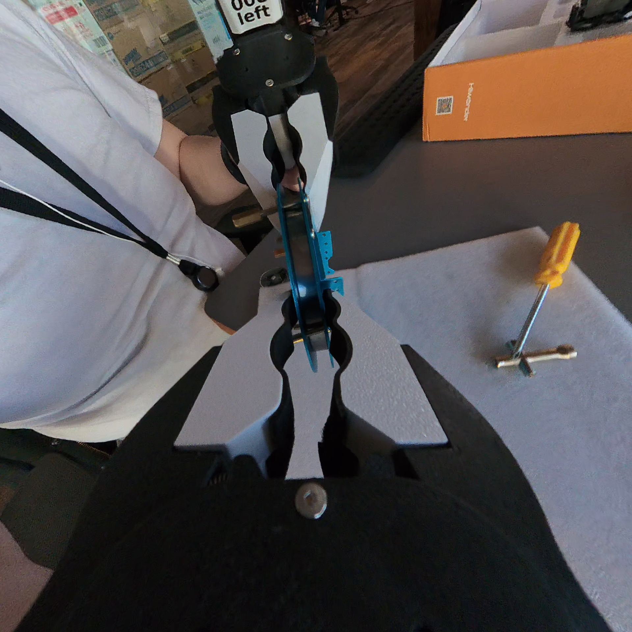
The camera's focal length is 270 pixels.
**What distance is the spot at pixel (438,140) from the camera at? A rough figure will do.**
0.38m

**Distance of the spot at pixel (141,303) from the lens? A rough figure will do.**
0.30m

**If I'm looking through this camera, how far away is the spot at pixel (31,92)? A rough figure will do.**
0.23m

